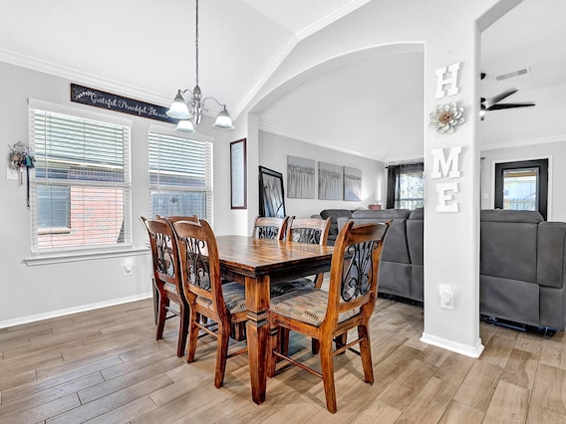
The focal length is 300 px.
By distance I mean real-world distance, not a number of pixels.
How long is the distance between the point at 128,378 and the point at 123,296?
170 cm

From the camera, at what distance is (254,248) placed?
7.34 ft

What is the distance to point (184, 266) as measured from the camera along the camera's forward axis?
191 cm

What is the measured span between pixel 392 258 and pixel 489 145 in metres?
4.73

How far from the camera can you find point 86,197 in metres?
3.14

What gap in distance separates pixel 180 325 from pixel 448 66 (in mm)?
2752

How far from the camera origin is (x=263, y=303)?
1.63 metres

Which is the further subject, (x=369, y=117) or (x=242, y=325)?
(x=369, y=117)

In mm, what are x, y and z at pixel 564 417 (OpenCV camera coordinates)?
(1421, 1040, 1565)

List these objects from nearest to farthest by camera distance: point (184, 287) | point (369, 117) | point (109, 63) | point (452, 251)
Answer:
point (184, 287)
point (452, 251)
point (109, 63)
point (369, 117)

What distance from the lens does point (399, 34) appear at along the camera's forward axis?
8.40 ft

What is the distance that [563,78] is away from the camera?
435 cm

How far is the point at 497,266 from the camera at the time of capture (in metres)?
2.70

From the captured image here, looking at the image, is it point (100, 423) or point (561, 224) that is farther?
point (561, 224)

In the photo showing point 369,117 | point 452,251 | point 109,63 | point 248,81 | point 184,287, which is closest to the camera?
point 184,287

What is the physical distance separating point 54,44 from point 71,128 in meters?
0.76

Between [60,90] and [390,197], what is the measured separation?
7.16m

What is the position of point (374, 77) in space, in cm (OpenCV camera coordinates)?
(134, -199, 449)

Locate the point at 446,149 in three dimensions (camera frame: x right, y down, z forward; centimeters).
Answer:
(123, -47, 231)

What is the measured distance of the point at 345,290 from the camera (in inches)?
64.2

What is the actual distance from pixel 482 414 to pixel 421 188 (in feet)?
22.1

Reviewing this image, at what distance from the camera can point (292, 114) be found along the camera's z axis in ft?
16.6

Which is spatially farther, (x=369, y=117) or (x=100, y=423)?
(x=369, y=117)
